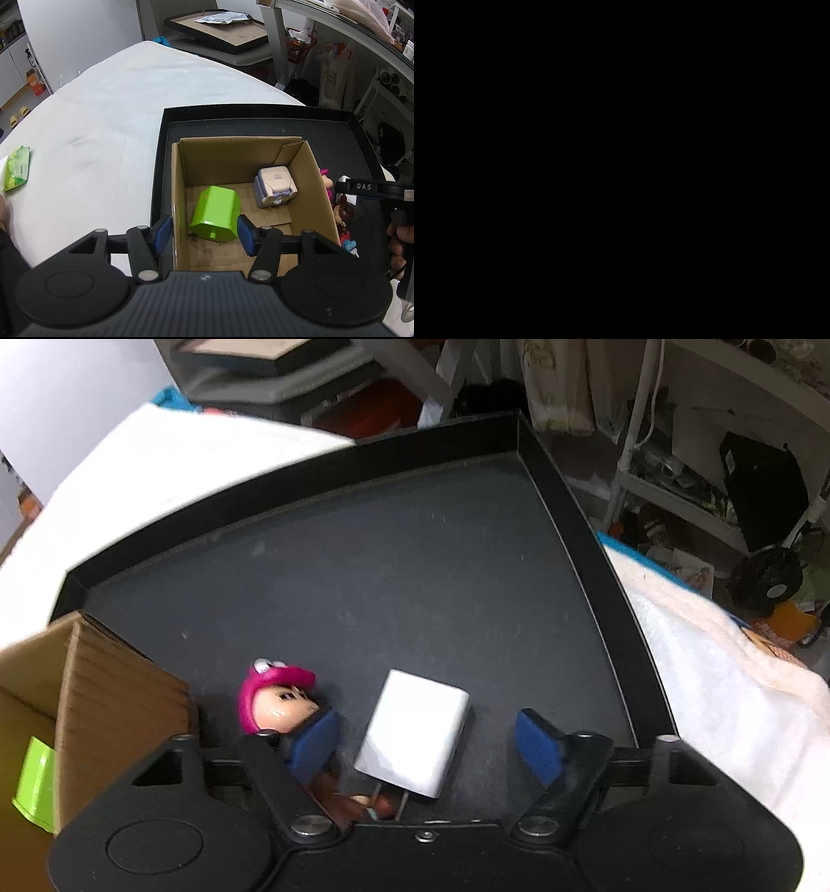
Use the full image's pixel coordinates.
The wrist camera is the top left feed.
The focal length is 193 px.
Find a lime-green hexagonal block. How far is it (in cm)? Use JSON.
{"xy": [216, 212], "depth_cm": 20.5}
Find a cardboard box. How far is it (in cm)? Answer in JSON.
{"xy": [314, 176], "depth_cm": 19.0}
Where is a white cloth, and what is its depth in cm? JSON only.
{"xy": [103, 109], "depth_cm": 39.7}
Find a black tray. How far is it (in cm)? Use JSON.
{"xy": [232, 119], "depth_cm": 35.9}
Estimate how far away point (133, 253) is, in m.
0.074
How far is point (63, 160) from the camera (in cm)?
32.4
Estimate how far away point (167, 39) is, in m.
0.691
